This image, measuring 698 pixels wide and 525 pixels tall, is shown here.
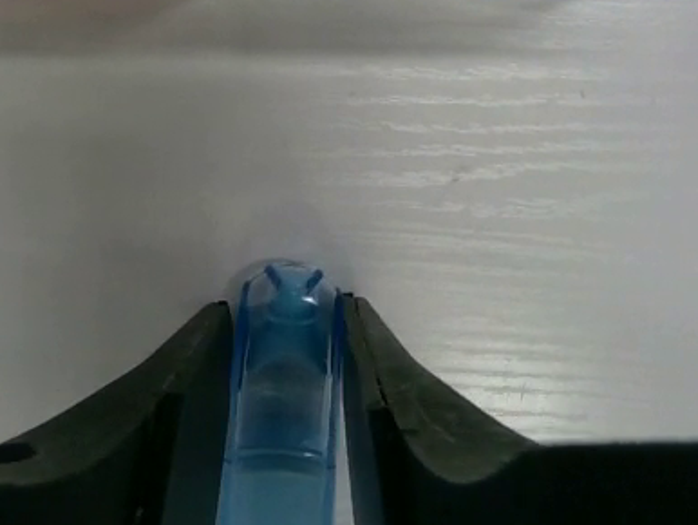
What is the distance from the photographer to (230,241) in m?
0.147

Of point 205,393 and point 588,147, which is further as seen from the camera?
point 588,147

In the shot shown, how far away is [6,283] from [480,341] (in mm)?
102

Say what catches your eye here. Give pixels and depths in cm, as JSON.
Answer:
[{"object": "blue marker", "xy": [279, 471], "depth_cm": 14.6}]

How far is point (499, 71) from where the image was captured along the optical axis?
0.144 meters

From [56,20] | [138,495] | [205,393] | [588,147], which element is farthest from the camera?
[588,147]

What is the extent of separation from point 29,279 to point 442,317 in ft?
0.287

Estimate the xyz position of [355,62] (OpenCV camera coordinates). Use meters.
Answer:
(0.001, -0.039, 0.139)

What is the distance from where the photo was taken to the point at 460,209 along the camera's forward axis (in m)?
0.151

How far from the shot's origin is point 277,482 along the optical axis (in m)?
0.146

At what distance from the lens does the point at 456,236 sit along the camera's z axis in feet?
0.501

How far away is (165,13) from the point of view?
0.434ft

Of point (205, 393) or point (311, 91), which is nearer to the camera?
point (205, 393)

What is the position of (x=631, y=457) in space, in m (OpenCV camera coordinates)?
(0.013, 0.009, 0.035)

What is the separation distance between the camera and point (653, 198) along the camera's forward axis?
155 mm

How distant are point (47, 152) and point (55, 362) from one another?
4.5 cm

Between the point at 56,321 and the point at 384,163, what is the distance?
0.249ft

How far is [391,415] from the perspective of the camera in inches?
3.46
